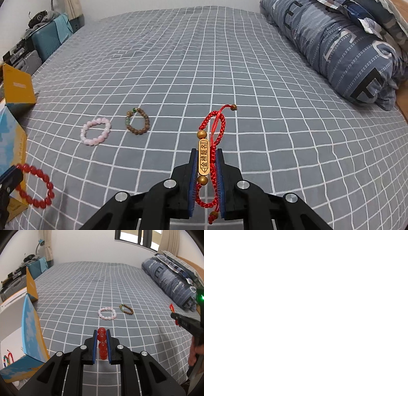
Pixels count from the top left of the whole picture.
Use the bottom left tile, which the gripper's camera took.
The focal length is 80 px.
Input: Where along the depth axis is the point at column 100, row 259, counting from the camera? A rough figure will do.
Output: Roughly 94 centimeters.
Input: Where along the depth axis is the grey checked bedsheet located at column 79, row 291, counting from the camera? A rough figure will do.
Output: Roughly 44 centimeters.
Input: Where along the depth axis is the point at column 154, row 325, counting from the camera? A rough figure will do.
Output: Roughly 28 centimeters.
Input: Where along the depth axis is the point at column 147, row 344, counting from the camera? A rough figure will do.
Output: Roughly 22 centimeters.
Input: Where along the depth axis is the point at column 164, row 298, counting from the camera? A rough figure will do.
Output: Roughly 49 centimeters.
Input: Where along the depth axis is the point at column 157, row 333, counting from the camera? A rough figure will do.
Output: Roughly 25 centimeters.
